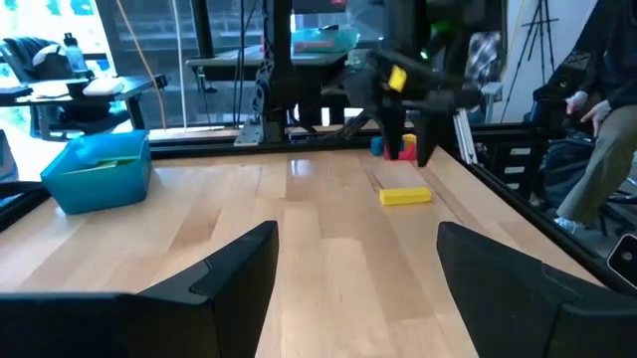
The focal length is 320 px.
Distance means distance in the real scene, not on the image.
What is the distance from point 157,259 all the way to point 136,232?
76 millimetres

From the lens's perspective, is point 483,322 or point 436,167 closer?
point 483,322

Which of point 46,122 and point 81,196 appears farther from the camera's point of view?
point 46,122

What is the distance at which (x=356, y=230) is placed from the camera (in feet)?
1.380

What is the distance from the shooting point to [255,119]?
76.6 centimetres

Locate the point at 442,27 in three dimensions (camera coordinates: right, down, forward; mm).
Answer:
(132, -170, 349)

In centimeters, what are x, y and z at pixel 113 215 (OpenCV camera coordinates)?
(-30.3, 4.8, 46.6)

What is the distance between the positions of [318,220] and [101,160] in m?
0.452

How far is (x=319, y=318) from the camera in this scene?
0.975 feet

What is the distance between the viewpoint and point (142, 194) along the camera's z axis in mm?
499

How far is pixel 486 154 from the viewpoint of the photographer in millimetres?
708

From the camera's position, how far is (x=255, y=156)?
2.142ft

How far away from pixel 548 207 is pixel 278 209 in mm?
1887

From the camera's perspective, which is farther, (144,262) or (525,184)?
(525,184)

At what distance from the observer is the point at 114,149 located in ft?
1.977

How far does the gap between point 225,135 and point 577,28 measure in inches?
149.60

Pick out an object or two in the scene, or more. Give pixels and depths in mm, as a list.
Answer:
- person (607,118): 1486 mm

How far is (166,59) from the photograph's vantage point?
120.04 inches
